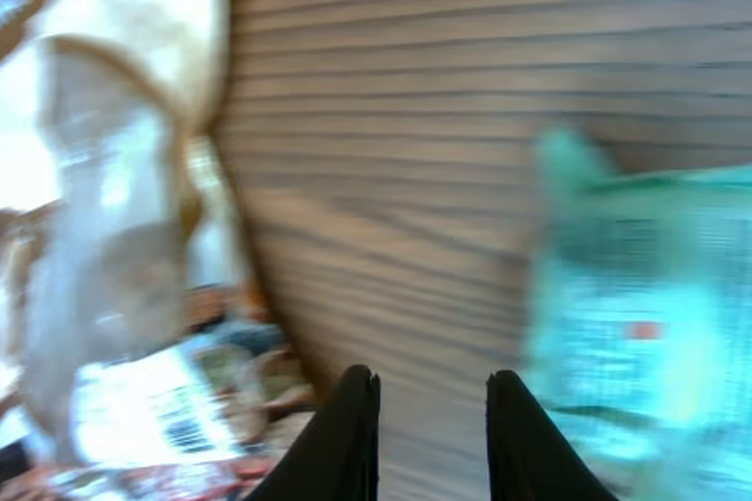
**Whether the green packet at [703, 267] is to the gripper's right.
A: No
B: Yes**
B

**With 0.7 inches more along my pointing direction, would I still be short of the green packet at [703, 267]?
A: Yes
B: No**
A

